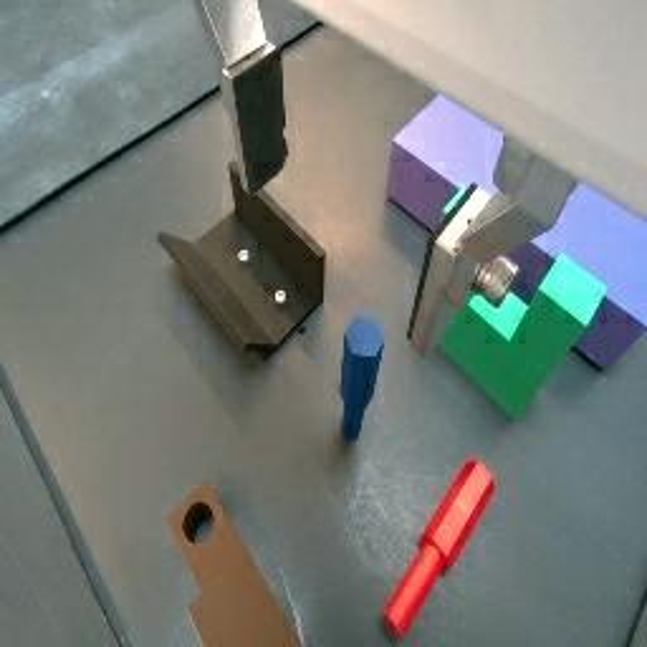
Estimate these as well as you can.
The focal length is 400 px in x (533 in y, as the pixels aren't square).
What's the distance to the blue peg at (x=360, y=375) from the camera position? Measure in cm. Round it.
23 cm
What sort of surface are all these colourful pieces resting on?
A flat, dark grey, scuffed tabletop
I'm trying to figure out if the point at (x=329, y=610) or the point at (x=135, y=29) is closer to the camera. Which?
The point at (x=329, y=610)
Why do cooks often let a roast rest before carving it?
Resting helps the meat hold on to its juices when it is cut.
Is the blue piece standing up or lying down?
The blue piece is standing upright.
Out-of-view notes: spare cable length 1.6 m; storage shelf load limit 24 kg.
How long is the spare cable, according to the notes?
The spare cable is 1.6 m long.
How much is the distance from the point at (x=441, y=537) to the point at (x=547, y=486)? Measure in cm. Round it.
9 cm
Estimate depth: the point at (x=314, y=332). Measure in cm. Round it.
34 cm
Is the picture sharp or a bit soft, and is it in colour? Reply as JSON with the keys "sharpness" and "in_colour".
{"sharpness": "a bit soft", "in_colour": true}
